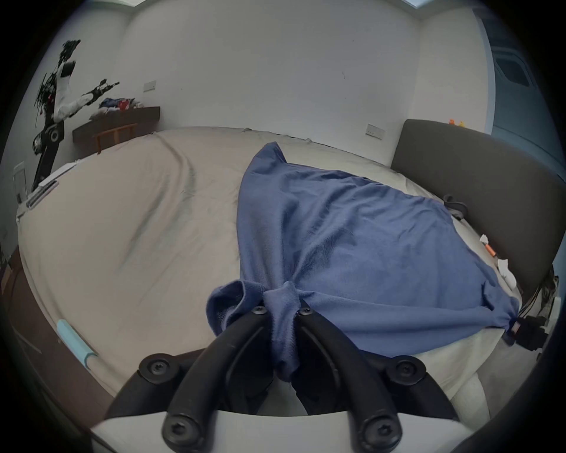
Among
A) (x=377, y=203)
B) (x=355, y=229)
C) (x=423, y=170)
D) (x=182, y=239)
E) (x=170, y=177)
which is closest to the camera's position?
(x=182, y=239)

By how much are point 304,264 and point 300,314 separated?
0.075 metres

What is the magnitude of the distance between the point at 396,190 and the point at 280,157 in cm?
33.7

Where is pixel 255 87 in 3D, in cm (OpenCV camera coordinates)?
(-22.4, -110.8, 101.9)

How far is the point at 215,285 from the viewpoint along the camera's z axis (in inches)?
4.97

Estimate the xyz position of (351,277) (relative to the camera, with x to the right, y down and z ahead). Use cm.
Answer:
(6.5, 4.8, 14.6)

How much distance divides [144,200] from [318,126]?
135.6 centimetres

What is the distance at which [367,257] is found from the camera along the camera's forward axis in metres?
0.170

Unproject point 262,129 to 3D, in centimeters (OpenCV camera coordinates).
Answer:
(-17.1, -80.7, 122.1)

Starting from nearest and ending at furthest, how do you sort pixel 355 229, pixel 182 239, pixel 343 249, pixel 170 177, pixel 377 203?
pixel 182 239, pixel 343 249, pixel 355 229, pixel 170 177, pixel 377 203

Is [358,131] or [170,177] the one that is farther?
[358,131]

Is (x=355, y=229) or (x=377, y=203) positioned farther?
(x=377, y=203)

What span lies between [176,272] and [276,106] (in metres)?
1.404

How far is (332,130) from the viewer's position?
119.6cm

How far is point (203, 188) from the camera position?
0.826ft

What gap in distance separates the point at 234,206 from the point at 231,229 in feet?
0.163

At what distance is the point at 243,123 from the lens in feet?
3.918

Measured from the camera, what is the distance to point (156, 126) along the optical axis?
3.798ft

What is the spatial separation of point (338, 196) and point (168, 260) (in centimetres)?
27.3

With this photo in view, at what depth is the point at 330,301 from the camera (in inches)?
4.62

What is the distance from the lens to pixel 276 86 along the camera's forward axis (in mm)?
1011

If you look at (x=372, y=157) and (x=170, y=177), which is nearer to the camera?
(x=170, y=177)

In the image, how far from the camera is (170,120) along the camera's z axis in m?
1.137
